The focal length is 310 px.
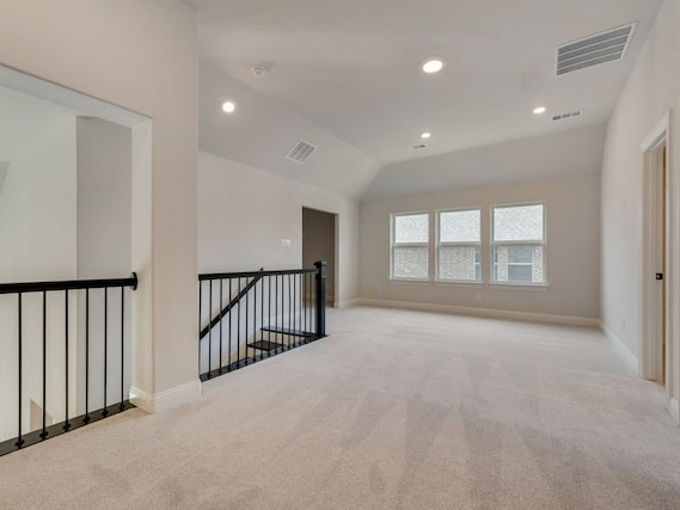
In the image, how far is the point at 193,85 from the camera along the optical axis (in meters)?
2.40

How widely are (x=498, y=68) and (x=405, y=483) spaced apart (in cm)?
345

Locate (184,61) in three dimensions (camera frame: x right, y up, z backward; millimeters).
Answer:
(-1141, 1431, -2354)

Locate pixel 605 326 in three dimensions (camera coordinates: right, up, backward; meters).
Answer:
(3.78, -1.02, -4.30)

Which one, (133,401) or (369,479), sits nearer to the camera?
(369,479)

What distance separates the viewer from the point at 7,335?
444cm

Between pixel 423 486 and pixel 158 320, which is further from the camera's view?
pixel 158 320

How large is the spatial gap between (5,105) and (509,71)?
15.5ft

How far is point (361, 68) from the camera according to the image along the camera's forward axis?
304cm

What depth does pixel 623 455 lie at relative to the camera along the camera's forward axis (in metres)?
1.64

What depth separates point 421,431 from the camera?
1905 mm

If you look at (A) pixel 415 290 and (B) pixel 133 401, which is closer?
(B) pixel 133 401

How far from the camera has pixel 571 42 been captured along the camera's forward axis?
8.41 feet

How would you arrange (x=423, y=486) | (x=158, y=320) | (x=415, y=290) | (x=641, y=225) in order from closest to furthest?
(x=423, y=486) → (x=158, y=320) → (x=641, y=225) → (x=415, y=290)

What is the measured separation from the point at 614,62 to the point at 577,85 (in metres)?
0.40

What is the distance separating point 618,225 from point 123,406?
522 centimetres

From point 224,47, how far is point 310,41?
31.0 inches

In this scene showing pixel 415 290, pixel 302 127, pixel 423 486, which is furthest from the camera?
pixel 415 290

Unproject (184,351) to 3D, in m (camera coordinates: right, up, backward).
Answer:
(-1.15, -0.72, -2.37)

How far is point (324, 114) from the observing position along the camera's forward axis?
13.4 ft

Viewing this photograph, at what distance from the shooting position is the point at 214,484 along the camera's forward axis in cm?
150

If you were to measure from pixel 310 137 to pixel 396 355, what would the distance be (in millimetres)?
3282

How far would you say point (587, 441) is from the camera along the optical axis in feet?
5.83
